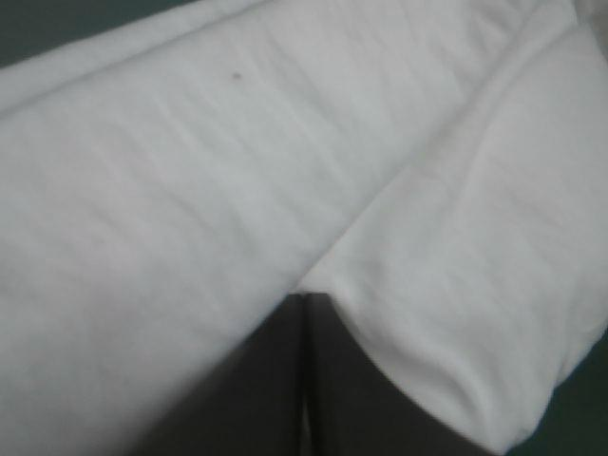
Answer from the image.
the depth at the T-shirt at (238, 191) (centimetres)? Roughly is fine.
11
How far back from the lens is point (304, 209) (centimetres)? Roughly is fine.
12
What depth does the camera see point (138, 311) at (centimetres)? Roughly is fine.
10
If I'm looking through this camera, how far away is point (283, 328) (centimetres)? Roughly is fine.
10
